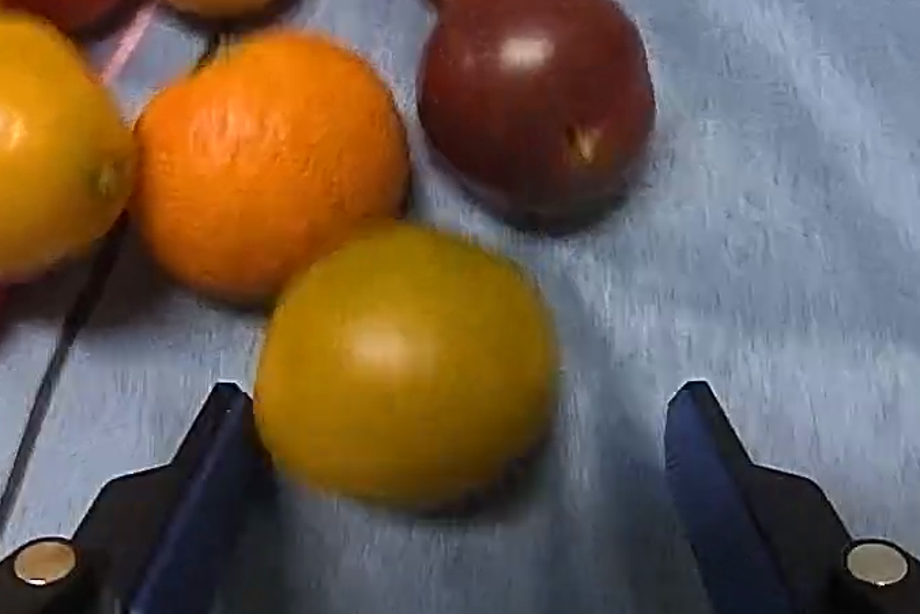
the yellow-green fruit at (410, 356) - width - 3.8 cm
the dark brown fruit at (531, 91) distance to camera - 12.1 cm
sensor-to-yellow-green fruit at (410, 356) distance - 9.6 cm
